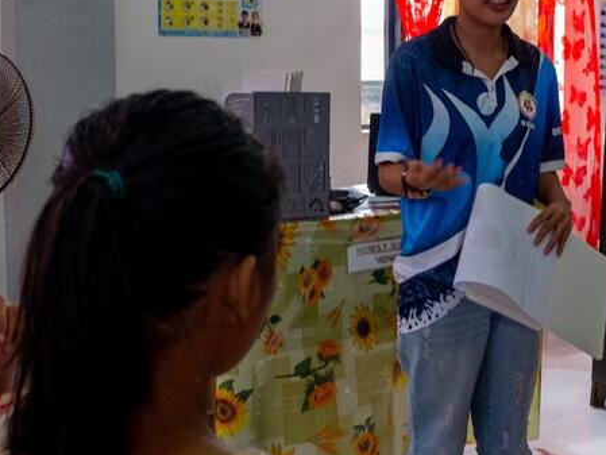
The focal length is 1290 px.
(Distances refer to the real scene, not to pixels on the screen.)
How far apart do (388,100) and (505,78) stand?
0.90 ft

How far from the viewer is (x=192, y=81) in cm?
436

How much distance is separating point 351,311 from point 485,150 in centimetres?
95

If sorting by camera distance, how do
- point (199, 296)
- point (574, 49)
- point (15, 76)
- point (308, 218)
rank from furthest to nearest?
point (574, 49)
point (308, 218)
point (15, 76)
point (199, 296)

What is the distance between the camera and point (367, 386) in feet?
12.3

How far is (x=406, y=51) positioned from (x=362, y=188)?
58.5 inches

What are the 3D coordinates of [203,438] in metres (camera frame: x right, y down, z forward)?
(-0.08, 0.18, 1.10)

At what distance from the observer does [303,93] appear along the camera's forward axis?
11.6ft

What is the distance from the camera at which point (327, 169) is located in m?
3.61

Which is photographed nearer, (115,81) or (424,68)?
(424,68)

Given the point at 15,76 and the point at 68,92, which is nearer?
the point at 15,76

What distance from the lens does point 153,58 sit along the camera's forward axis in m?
4.24

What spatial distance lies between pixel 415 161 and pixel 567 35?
442cm

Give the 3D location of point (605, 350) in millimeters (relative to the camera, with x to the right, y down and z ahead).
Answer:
(1161, 474, 4871)

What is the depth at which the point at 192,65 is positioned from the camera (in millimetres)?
4354

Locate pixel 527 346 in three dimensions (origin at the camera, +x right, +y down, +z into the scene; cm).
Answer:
(52, 27, 294)

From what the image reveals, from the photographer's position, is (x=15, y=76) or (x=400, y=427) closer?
(x=15, y=76)

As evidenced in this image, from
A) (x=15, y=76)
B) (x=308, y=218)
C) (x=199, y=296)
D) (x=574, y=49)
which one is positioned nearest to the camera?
(x=199, y=296)

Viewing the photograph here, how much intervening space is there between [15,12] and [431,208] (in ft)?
5.18

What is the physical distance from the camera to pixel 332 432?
366 centimetres

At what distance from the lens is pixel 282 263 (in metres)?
3.45

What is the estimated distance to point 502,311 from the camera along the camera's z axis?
286cm

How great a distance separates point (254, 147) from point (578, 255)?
6.53ft
